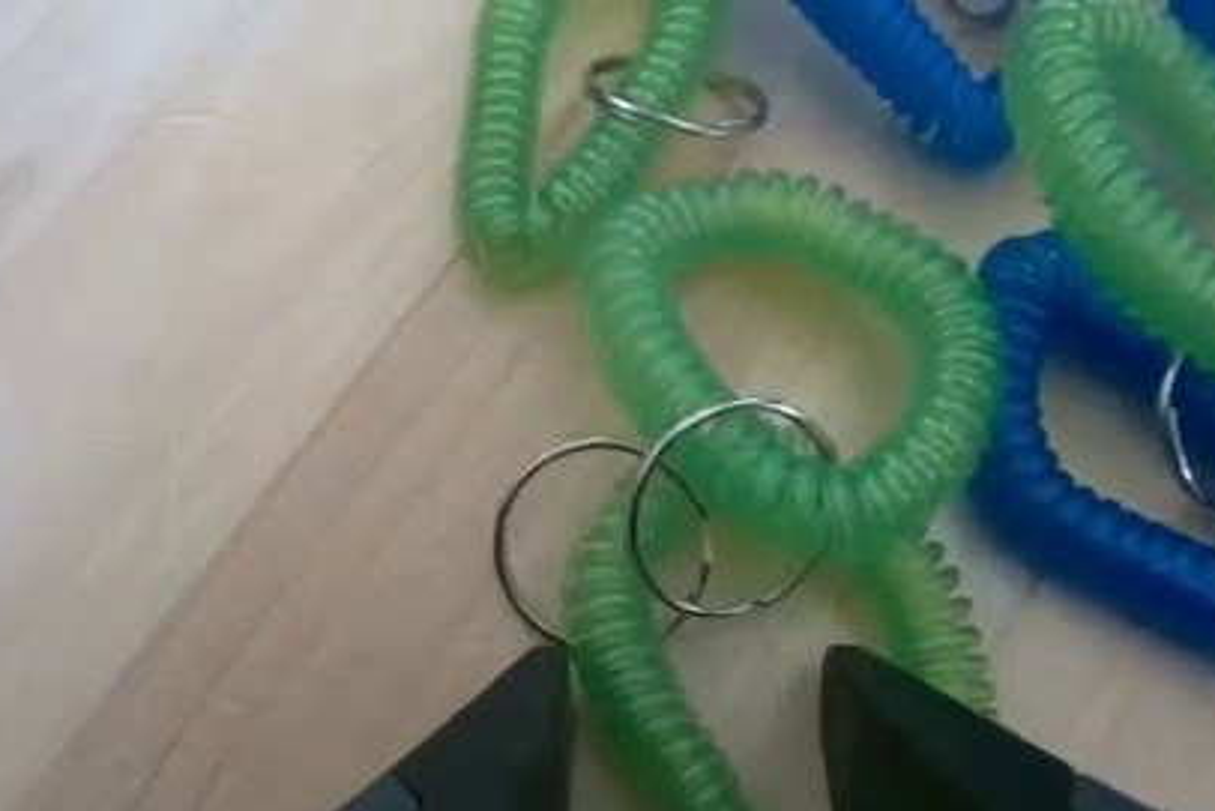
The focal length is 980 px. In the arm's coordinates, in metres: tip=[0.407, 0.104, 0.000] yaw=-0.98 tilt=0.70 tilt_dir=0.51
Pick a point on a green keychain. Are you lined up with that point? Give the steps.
Green keychain: pixel (662, 704)
Where the gripper would land if it went straight down: (681, 706)
Error right in the picture ≈ -0.001 m
Error up in the picture ≈ 0.000 m
Picture right, in the arm's axes = (cos(yaw), sin(yaw)) = (cos(-0.98), sin(-0.98)) = (0.557, -0.830)
Picture up, in the arm's axes = (-sin(yaw), cos(yaw)) = (0.830, 0.557)
Move = error right × picture right + error up × picture up = -0.001 × (0.557, -0.830) + 0.000 × (0.830, 0.557) = (-0.001, 0.001) m
New position = tip + move = (0.407, 0.104) + (-0.001, 0.001) = (0.406, 0.105) m
Length of the move = √((-0.001)² + 0.001²) = 0.001 m
Lined up (within 0.02 m)? 0.001 < 0.02, so yes
